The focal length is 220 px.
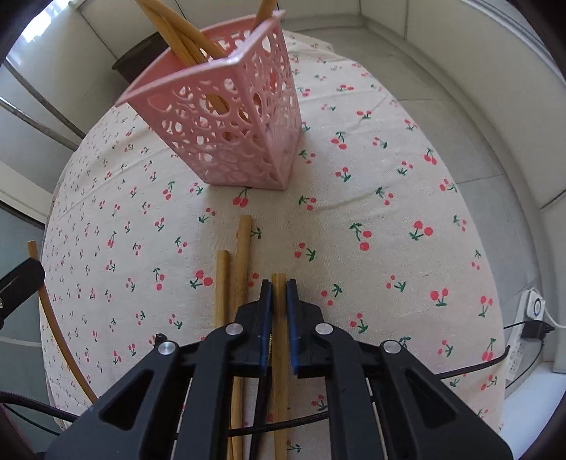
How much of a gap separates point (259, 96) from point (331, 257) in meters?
0.097

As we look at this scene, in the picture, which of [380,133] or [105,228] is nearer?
[380,133]

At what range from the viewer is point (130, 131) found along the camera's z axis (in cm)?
22.4

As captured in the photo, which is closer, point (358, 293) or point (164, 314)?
point (358, 293)

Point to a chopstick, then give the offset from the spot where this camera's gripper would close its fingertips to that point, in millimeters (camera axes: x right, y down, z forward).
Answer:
(279, 354), offset (-1, 33, -17)

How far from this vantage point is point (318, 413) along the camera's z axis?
3.89 inches

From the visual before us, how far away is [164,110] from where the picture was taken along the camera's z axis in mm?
84

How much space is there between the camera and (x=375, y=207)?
0.433 ft

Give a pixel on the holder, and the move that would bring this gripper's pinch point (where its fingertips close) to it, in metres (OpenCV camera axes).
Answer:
(230, 120), offset (-0.024, -0.089, -0.040)

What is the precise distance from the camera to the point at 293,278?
13.0cm

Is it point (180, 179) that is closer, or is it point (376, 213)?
point (376, 213)

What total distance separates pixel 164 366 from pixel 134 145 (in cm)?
26.6

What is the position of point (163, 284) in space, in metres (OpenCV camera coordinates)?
(-0.088, 0.039, 0.148)

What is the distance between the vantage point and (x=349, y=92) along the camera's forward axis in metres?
0.171

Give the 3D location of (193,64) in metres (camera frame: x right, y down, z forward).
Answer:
(-0.050, -0.100, 0.093)

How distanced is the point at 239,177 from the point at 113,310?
16.9cm

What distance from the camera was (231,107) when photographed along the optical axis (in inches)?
3.17

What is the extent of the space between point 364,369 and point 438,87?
0.845 meters

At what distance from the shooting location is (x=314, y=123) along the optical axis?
164 millimetres

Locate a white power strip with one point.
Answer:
(531, 311)
